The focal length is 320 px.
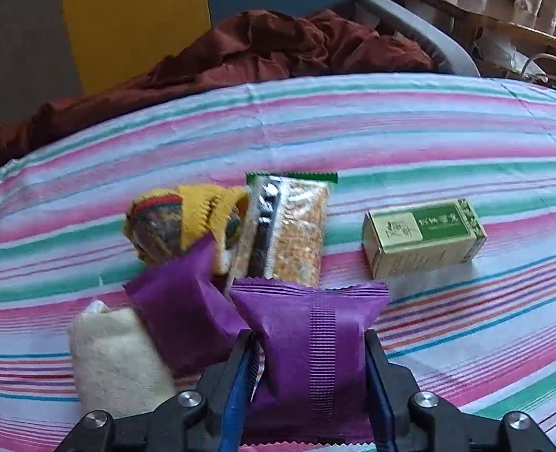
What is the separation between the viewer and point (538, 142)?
0.844 ft

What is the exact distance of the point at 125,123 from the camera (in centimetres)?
31.2

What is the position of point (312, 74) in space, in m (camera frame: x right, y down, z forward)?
(0.049, -0.234, 0.453)

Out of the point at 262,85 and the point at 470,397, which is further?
the point at 262,85

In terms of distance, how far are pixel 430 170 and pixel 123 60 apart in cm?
79.7

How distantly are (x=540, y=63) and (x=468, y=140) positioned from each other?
79.3cm

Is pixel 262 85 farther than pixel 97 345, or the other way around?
pixel 262 85

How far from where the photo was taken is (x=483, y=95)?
310 millimetres

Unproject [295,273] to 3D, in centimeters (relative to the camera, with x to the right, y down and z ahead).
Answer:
(0.9, 2.5, 16.9)

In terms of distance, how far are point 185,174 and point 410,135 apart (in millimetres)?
196

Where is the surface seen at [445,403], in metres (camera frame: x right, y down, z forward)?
(0.044, 0.047, 0.067)

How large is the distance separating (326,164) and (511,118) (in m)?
0.245

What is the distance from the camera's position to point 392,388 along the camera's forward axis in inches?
3.06

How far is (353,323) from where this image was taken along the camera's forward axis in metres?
0.092

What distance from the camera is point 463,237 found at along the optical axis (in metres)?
0.162

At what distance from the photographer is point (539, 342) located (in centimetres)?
14.2

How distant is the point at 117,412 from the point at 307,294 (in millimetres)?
103

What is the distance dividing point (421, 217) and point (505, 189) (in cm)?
12.0

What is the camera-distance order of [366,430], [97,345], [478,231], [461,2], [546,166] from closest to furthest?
[366,430] → [97,345] → [478,231] → [546,166] → [461,2]

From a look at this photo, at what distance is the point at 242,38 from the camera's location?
1.401 feet

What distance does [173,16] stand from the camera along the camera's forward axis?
2.097 ft

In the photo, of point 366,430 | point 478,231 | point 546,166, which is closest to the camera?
point 366,430
